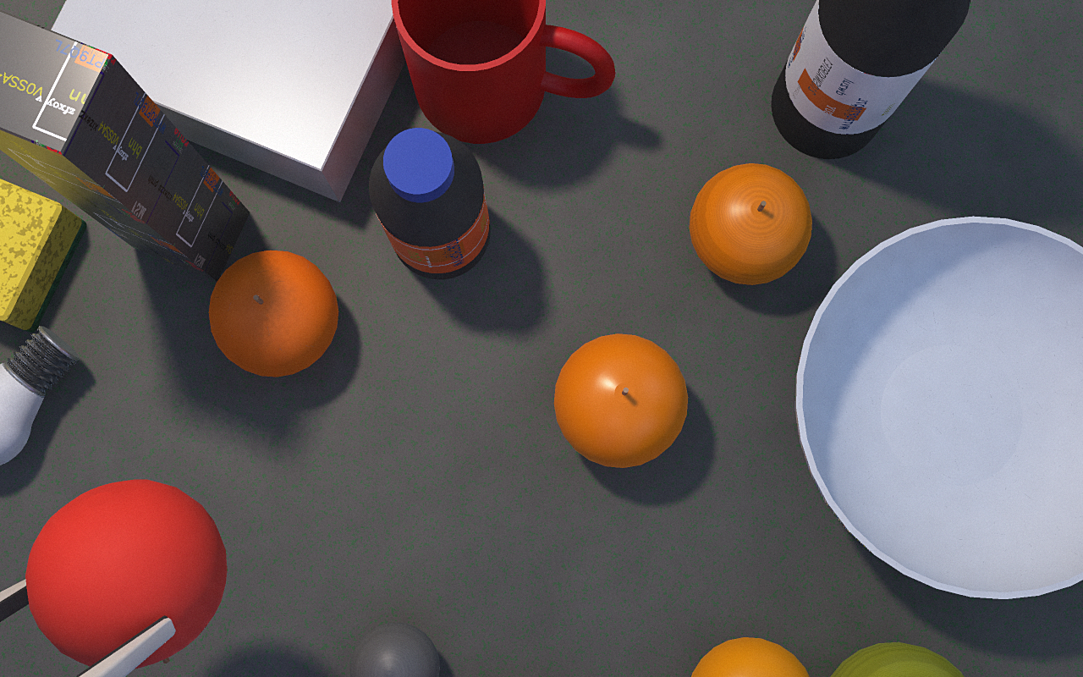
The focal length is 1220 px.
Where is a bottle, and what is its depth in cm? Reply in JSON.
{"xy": [431, 203], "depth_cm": 54.4}
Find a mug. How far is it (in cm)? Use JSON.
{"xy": [499, 83], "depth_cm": 57.7}
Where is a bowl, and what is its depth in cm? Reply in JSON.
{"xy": [954, 405], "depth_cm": 62.6}
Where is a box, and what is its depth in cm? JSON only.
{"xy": [111, 149], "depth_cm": 46.9}
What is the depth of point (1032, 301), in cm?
61.9
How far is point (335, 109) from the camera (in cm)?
60.0
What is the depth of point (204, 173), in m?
0.567
